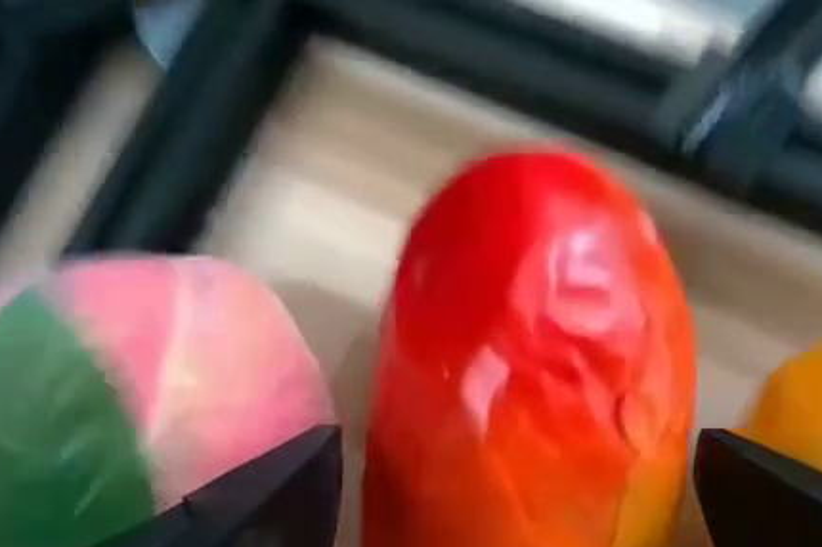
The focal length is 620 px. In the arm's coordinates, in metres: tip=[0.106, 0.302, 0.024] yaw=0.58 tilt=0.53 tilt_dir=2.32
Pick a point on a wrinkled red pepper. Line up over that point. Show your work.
Wrinkled red pepper: pixel (534, 408)
Where the gripper would land: (533, 457)
Offset right in the image ≈ 0.001 m
Offset up in the image ≈ 0.007 m
Image right, in the arm's axes = (cos(yaw), sin(yaw)) = (cos(0.58), sin(0.58)) = (0.836, 0.548)
Image up, in the arm's axes = (-sin(yaw), cos(yaw)) = (-0.548, 0.836)
Move = offset right · image right + offset up · image up = 0.001 · (0.836, 0.548) + 0.007 · (-0.548, 0.836) = (-0.003, 0.006) m
New position = tip + move = (0.106, 0.302) + (-0.003, 0.006) = (0.103, 0.308) m
Length of the move = √((-0.003)² + 0.006²) = 0.007 m
Already lined up (within 0.02 m)? 0.007 < 0.02, so yes
